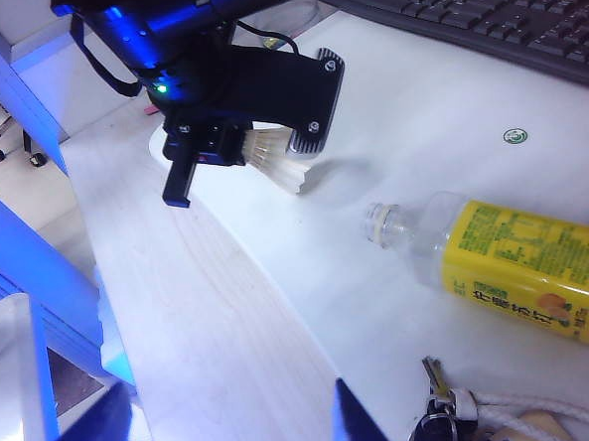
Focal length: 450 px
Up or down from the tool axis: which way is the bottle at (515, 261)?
down

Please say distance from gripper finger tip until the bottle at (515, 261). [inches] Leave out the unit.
8.4

